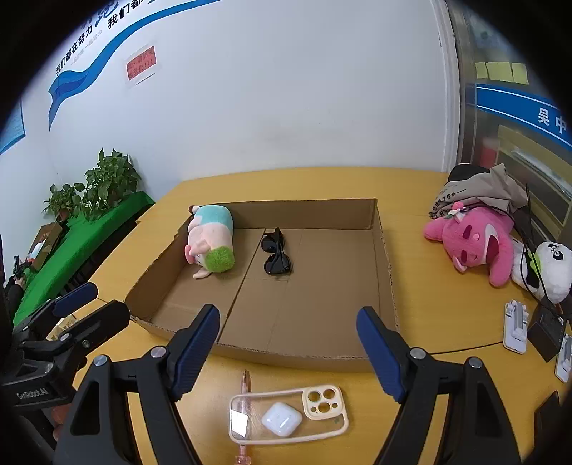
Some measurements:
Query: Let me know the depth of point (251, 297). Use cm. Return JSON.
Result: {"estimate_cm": 39.5}
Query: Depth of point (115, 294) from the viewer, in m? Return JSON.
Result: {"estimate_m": 0.448}
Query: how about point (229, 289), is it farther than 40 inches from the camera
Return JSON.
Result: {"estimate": false}
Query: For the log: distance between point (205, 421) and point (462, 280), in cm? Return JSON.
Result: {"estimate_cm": 51.7}
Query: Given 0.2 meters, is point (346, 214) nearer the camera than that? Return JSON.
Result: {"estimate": false}
